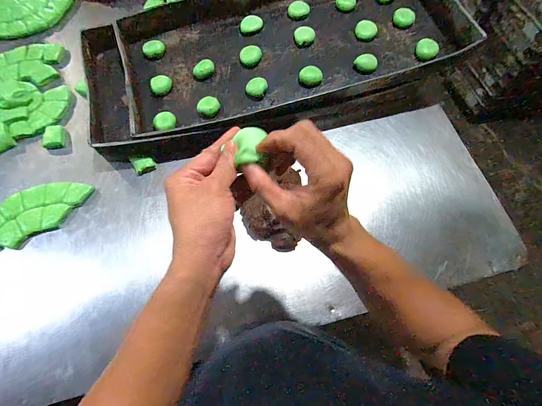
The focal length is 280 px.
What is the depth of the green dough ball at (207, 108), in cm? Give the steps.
Endpoints: (196, 107), (220, 107)
True size ≈ 5.7 cm
Size in pixels = 220 - 196 = 24 px
Depth = focal length · true size / size in pixels = 280 · 5.7 / 24 = 66.5 cm
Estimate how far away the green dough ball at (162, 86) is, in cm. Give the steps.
Endpoints: (149, 85), (172, 85)
True size ≈ 5.5 cm
Size in pixels = 172 - 149 = 23 px
Depth = focal length · true size / size in pixels = 280 · 5.5 / 23 = 67.0 cm
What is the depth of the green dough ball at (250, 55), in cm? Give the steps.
Endpoints: (239, 56), (262, 56)
True size ≈ 5.7 cm
Size in pixels = 262 - 239 = 23 px
Depth = focal length · true size / size in pixels = 280 · 5.7 / 23 = 69.4 cm
